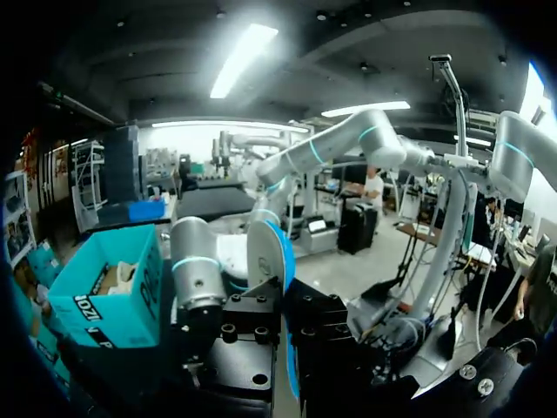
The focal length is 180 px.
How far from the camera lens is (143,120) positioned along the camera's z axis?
124.64 inches

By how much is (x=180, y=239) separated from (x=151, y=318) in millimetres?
214

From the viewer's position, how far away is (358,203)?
2237 mm

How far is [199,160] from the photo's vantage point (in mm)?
4349

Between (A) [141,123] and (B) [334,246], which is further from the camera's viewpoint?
(A) [141,123]

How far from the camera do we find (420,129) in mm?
4109

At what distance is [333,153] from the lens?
0.535 meters

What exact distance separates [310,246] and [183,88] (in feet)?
13.416

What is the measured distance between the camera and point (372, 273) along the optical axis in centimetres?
181.6

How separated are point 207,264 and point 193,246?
47 millimetres

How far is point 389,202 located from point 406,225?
10.543 feet

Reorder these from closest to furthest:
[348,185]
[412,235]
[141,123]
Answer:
[412,235] → [348,185] → [141,123]

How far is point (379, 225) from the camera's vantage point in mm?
3367

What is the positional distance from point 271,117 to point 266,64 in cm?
229.2

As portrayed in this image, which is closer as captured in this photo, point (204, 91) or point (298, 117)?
point (204, 91)

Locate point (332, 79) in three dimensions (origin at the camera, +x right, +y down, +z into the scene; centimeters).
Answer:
(93.5, -260.7, 277.4)

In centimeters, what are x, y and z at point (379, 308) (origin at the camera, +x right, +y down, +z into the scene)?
(58.7, 57.6, 90.6)

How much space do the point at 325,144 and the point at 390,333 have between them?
115.0 cm

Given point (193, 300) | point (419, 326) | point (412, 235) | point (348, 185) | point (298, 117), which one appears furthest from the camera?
point (298, 117)

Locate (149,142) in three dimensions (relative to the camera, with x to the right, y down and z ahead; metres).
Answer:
(-3.487, -1.867, 3.556)

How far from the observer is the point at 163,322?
1.076 ft

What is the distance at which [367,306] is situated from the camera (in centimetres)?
94.0

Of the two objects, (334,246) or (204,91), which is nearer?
(334,246)
